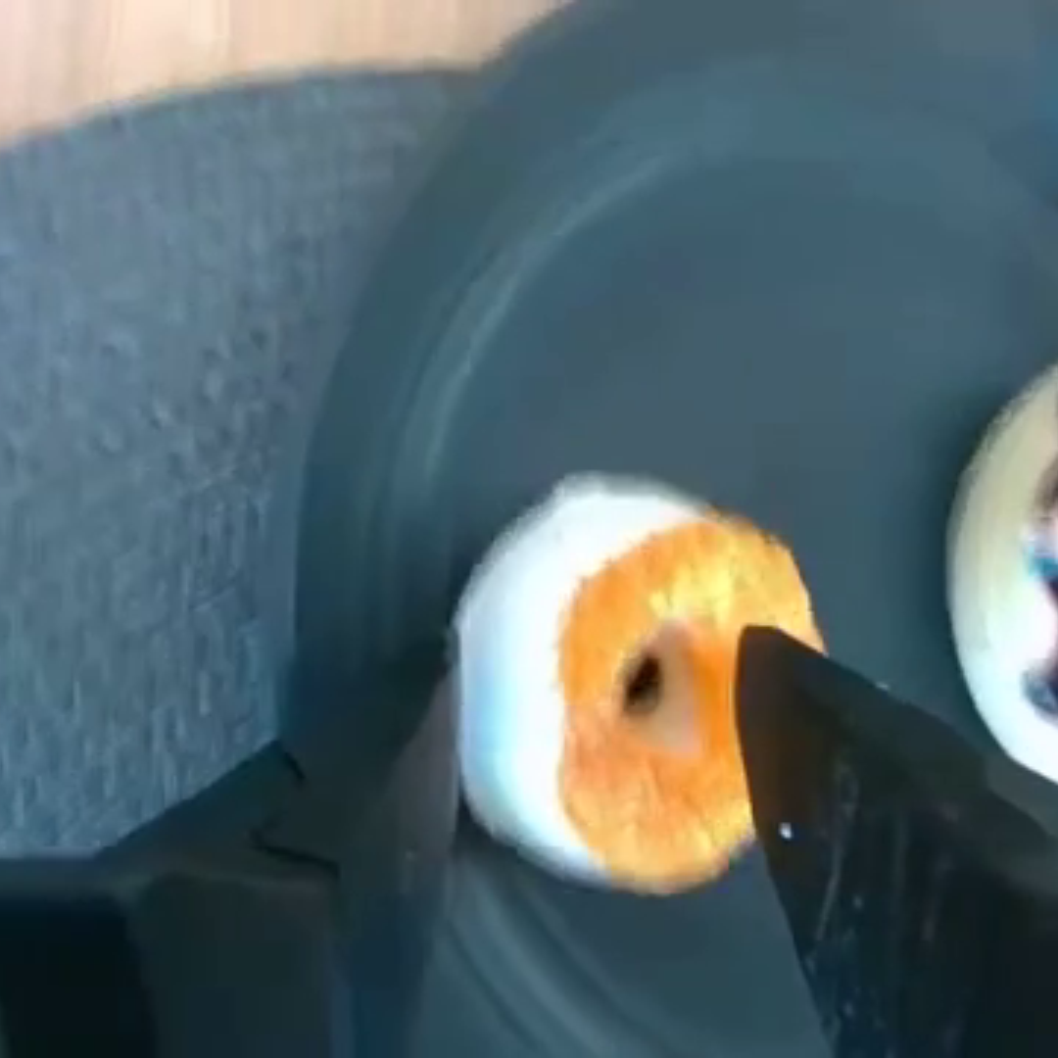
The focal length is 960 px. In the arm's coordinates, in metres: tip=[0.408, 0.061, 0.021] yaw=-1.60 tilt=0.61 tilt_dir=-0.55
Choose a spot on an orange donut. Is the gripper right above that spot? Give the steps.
Orange donut: at (627, 715)
Going straight down, the gripper lands at: (597, 688)
Gap right in the picture ≈ 0.005 m
Gap up in the picture ≈ -0.004 m
Picture right, in the arm's axes = (cos(yaw), sin(yaw)) = (cos(-1.60), sin(-1.60)) = (-0.029, -1.000)
Picture up, in the arm's axes = (-sin(yaw), cos(yaw)) = (1.000, -0.029)
Move = gap right * picture right + gap up * picture up = 0.005 * (-0.029, -1.000) + (-0.004) * (1.000, -0.029) = (-0.004, -0.005) m
Goal = tip + move = (0.408, 0.061) + (-0.004, -0.005) = (0.404, 0.056) m
Length of the move = sqrt((-0.004)^2 + (-0.005)^2) = 0.006 m
Lined up (within 0.02 m)? 0.006 < 0.02, so yes
